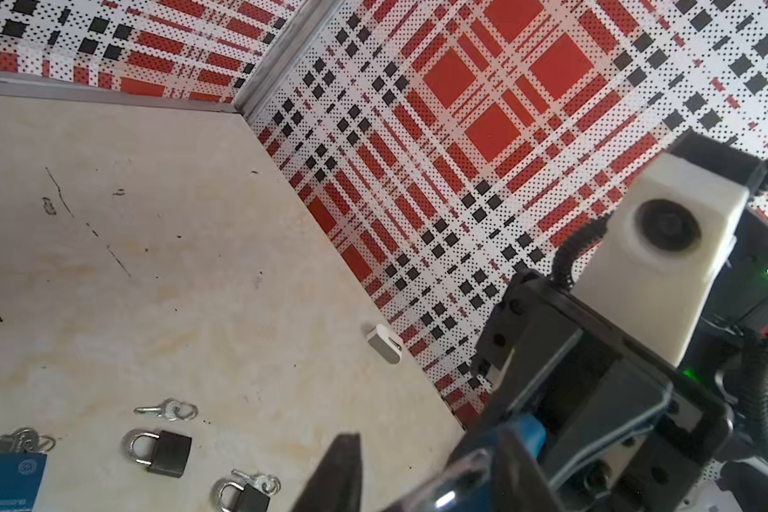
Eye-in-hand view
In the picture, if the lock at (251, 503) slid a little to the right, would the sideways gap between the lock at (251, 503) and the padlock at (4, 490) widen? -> Yes
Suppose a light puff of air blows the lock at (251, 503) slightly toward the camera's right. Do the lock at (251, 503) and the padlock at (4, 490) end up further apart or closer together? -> Further apart
